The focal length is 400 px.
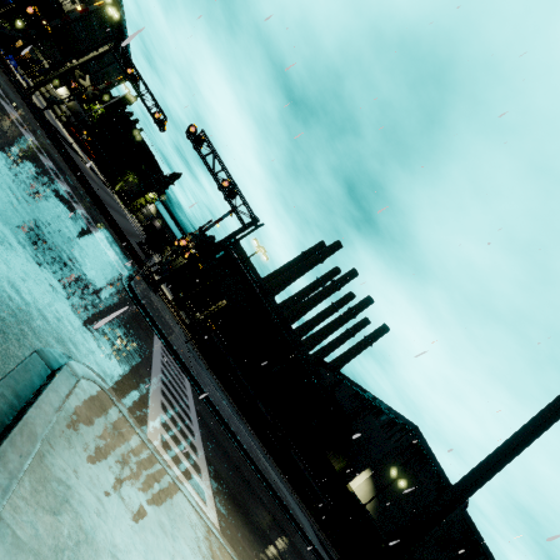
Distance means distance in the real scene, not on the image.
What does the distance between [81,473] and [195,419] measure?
33.7 ft

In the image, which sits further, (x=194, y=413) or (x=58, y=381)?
(x=194, y=413)

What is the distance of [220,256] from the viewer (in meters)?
51.4

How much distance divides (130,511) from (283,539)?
1328 cm

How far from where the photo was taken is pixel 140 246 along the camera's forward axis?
5292 cm

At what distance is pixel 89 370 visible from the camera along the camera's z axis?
6.54m

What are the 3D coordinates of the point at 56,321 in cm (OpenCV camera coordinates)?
(-425, 80, 739)

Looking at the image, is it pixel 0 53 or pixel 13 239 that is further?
pixel 0 53

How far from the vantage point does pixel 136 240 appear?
177ft

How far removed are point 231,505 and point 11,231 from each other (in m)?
9.16

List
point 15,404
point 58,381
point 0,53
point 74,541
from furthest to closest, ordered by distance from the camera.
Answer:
point 0,53
point 58,381
point 15,404
point 74,541

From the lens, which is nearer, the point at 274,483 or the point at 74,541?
the point at 74,541

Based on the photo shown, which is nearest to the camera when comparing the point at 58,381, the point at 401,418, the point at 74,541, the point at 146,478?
the point at 74,541

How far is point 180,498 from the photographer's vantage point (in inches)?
275

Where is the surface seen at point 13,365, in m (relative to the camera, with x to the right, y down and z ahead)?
(-3.46, 1.11, 5.02)

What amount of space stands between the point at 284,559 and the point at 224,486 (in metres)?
4.13

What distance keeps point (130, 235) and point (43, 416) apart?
46335 millimetres

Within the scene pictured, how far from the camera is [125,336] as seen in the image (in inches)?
472

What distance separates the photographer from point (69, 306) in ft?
28.4

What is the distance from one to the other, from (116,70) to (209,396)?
66655mm

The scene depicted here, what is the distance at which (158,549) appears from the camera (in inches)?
199

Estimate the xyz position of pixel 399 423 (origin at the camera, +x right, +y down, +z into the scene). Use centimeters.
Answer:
(1542, 1870, 5335)

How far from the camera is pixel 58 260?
10117 millimetres
